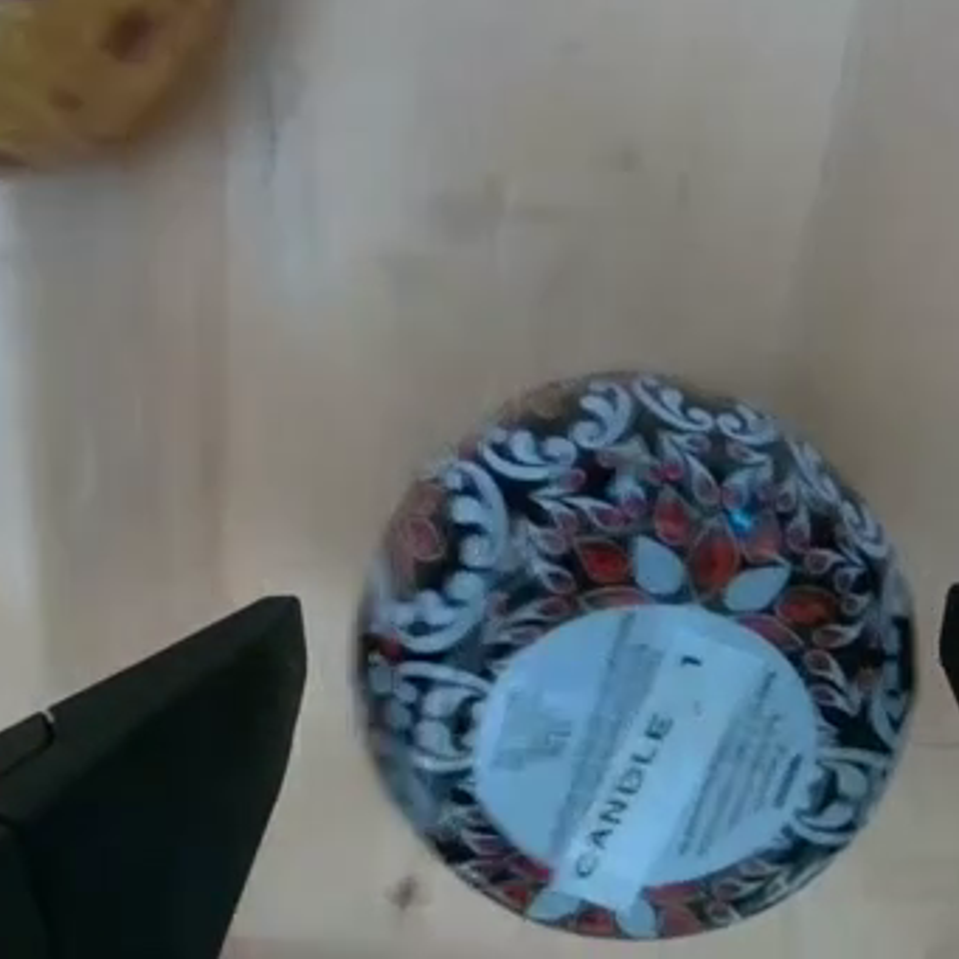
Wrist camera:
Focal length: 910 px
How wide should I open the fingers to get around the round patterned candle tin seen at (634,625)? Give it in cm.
about 5.2 cm
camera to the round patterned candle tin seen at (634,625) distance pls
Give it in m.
about 0.080 m
